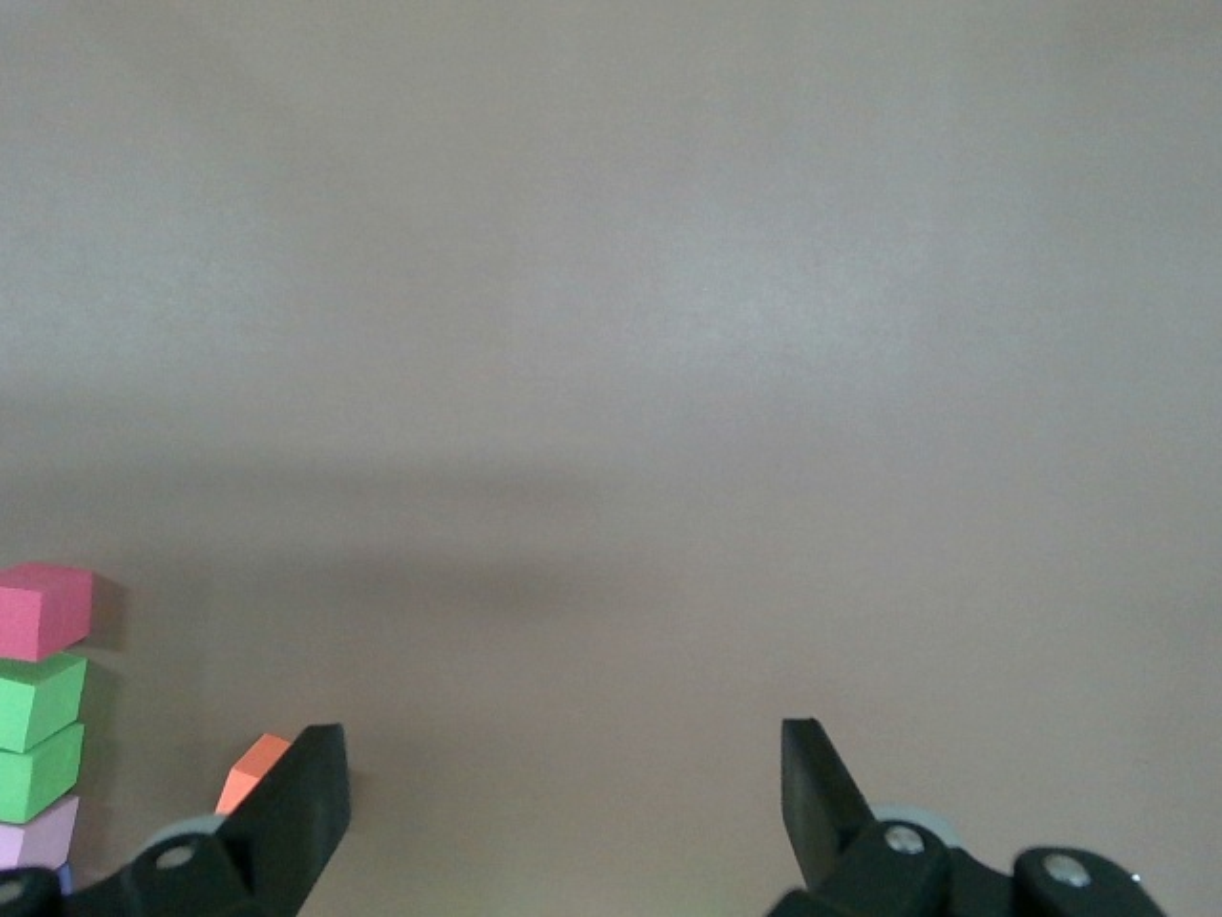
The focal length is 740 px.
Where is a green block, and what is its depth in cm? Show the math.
Position in the image: (41, 692)
Opposite edges: (43, 661), (43, 740)
Size in pixels = 740 - 661 = 79 px
Physical size ~ 6.6 cm
Distance = focal length * physical size / size in pixels = 740 * 6.6 / 79 = 61.8 cm
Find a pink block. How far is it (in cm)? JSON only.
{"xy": [41, 841], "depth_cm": 65.4}
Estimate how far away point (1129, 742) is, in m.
0.645
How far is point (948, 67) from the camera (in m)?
0.572
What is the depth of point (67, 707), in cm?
65.3
